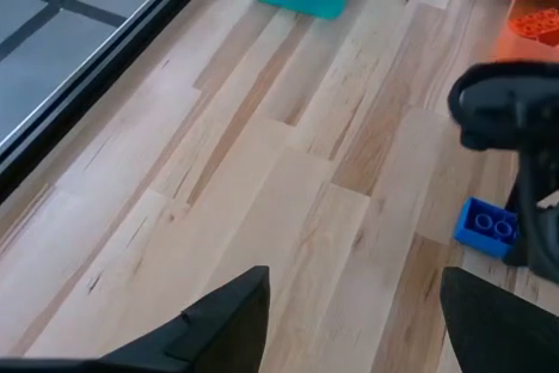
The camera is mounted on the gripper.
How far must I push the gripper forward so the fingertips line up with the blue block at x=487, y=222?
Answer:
about 7.6 in
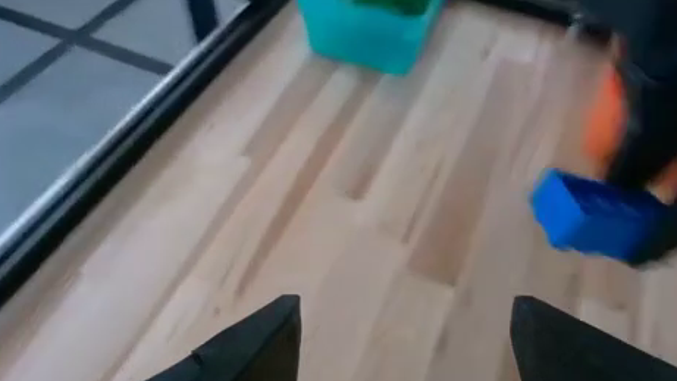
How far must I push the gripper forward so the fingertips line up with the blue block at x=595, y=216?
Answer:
about 3.1 in
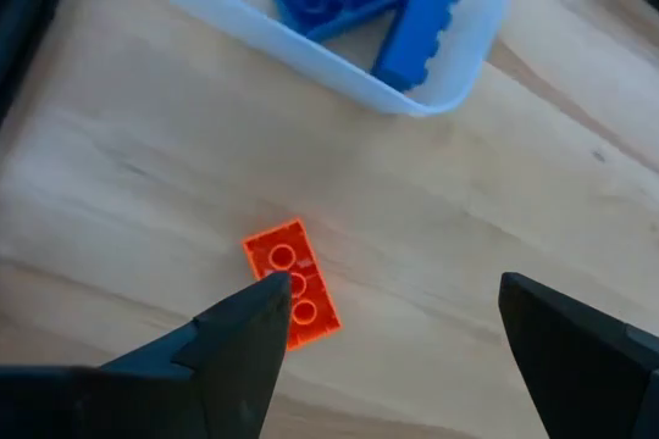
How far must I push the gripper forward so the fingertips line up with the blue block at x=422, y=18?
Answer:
about 4.7 in
